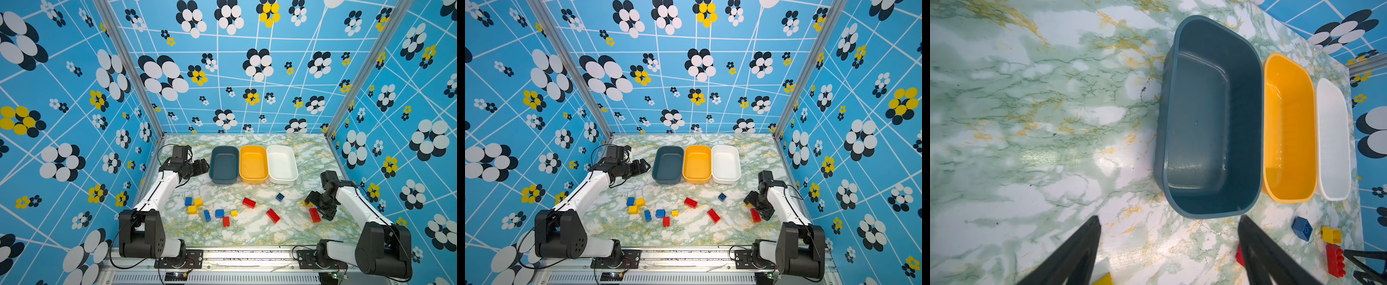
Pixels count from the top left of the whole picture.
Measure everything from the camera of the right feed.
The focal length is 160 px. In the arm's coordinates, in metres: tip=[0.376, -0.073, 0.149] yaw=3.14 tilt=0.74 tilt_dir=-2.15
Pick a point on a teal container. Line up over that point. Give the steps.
Teal container: pixel (1201, 111)
Where the gripper would land: (1121, 186)
Error right in the image: about 0.131 m
Error up in the image: about 0.109 m
Image right, in the arm's axes = (cos(yaw), sin(yaw)) = (cos(3.14), sin(3.14)) = (-1.000, 0.002)
Image up, in the arm's axes = (-sin(yaw), cos(yaw)) = (-0.002, -1.000)
Move = error right * image right + error up * image up = 0.131 * (-1.000, 0.002) + 0.109 * (-0.002, -1.000) = (-0.131, -0.109) m
Target = tip + move = (0.376, -0.073) + (-0.131, -0.109) = (0.245, -0.182) m
Length of the move = sqrt((-0.131)^2 + (-0.109)^2) = 0.170 m
Lined up already (within 0.02 m)? 0.170 >= 0.02, so no
